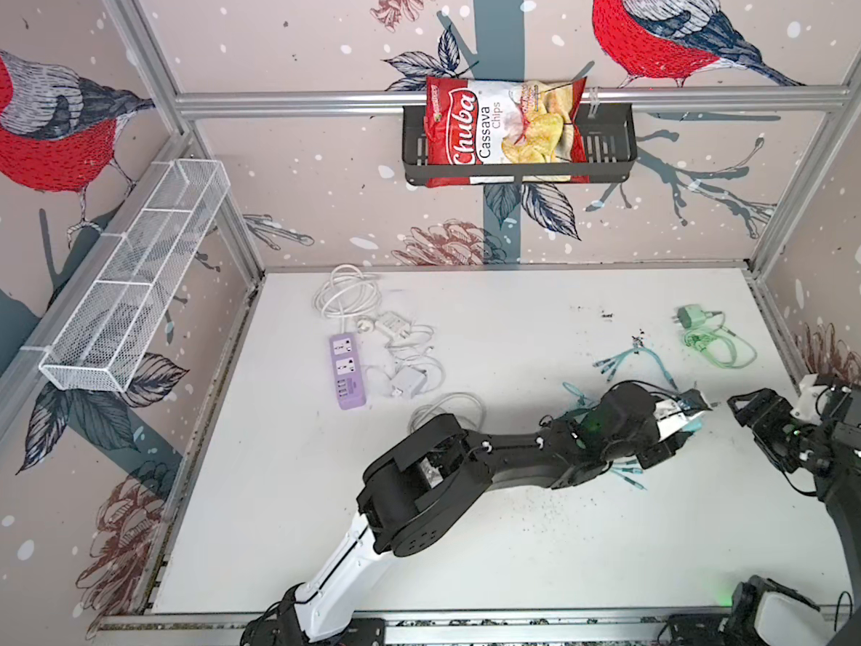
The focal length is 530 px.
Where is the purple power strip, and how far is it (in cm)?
(348, 370), 103.0 cm
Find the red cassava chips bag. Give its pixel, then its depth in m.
(469, 121), 0.911 m
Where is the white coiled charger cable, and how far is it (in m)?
(355, 294), 1.191 m
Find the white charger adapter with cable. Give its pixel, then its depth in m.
(412, 369), 1.048 m
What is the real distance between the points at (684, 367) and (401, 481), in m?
0.724
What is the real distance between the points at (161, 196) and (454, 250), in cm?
61.2
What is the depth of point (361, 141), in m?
1.054
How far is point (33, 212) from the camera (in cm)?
69.1
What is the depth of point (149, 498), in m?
0.895
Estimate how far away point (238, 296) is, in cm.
124.6
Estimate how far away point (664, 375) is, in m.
1.055
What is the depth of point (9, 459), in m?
0.643
